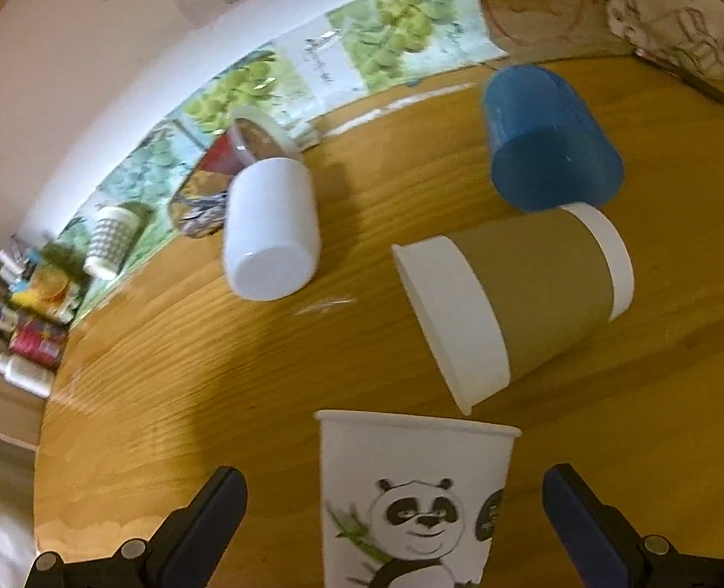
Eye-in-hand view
What's the camera depth reading for the brown-sleeved paper cup at (516, 301)?
Approx. 4.4 inches
Where in the image can you see a blue cup?
(548, 135)
Where in the image do you see the white panda paper cup, and how far from the camera (in inches)?
(418, 539), 3.0 inches
Check whether the spot at pixel (444, 71) lies at a greater depth than the spot at pixel (111, 460).
Yep
From the camera, how far is the spot at pixel (364, 49)?
Approx. 13.8 inches
